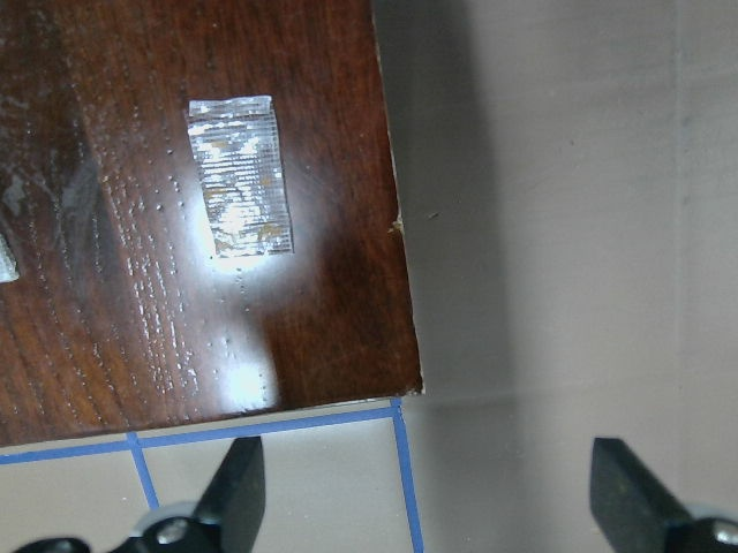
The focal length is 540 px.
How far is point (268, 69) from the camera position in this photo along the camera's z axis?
0.20 meters

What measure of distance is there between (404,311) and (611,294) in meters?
0.27

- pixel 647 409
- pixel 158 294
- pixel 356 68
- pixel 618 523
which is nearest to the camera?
pixel 618 523

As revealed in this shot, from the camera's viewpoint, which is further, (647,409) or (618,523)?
(647,409)

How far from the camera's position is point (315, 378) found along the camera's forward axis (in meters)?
0.23

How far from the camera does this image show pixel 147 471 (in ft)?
1.59

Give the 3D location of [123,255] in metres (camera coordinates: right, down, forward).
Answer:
(-0.102, -0.008, 0.216)

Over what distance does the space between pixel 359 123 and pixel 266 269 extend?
0.07 m

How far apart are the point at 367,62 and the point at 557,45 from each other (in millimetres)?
236

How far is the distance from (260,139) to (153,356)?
4.04 inches

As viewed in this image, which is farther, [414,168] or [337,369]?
[414,168]

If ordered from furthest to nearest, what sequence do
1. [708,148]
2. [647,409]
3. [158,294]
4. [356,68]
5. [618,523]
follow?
[647,409] → [708,148] → [158,294] → [356,68] → [618,523]

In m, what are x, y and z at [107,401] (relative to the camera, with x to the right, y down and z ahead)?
(-0.118, 0.055, 0.235)

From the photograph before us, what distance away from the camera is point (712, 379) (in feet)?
1.47

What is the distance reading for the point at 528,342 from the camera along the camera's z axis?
1.449ft

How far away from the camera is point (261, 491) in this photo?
0.14 meters

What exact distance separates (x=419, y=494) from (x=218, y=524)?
417mm

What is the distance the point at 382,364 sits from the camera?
0.742ft

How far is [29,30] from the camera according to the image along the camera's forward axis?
0.19 meters

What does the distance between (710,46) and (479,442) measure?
35.2 centimetres

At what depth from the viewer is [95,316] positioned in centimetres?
22.4

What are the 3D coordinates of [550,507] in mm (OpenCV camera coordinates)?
(157, 213, 492)
